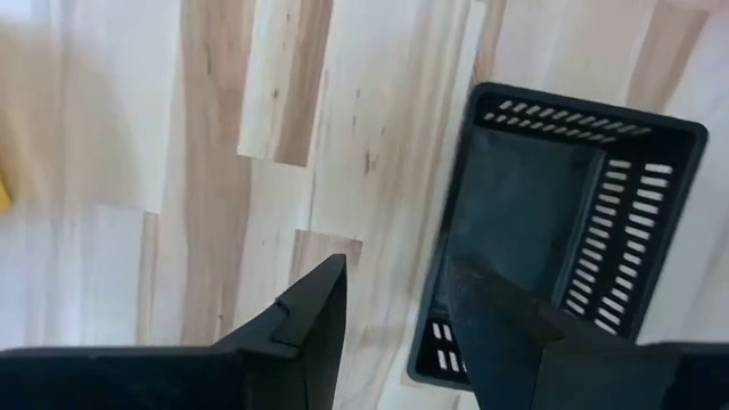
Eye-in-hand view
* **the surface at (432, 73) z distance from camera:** 22 centimeters
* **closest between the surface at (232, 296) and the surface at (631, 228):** The surface at (631, 228)
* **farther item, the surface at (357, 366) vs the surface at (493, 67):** The surface at (357, 366)
